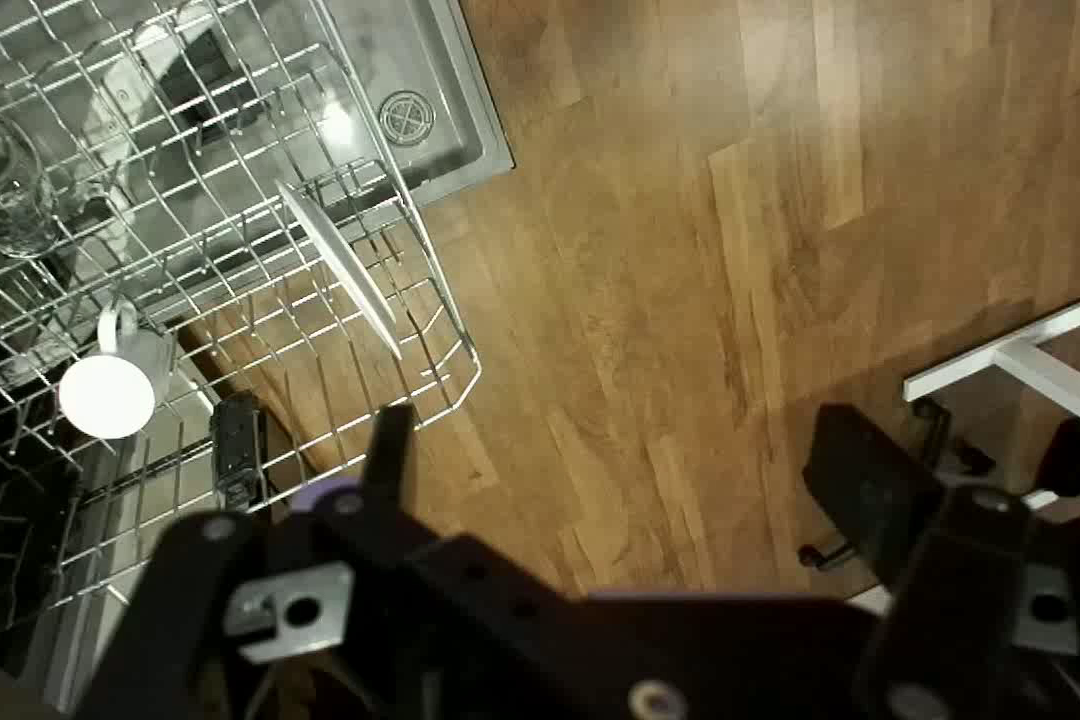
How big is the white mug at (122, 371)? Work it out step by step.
Physical size ≈ 11.9 cm
Edges: (86, 433), (147, 330)
Size in the image = √((147 - 86)² + (433 - 330)²) = 120 px
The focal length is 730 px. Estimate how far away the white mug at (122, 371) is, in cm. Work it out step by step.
Distance from the camera = focal length · physical size / size in the image = 730 · 11.9 / 120 = 72.4 cm
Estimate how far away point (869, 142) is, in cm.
157.0
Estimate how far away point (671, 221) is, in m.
1.544
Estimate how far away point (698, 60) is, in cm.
137.8
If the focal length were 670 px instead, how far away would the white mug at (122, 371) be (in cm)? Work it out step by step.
Distance from the camera = focal length · physical size / size in the image = 670 · 11.9 / 120 = 66.4 cm
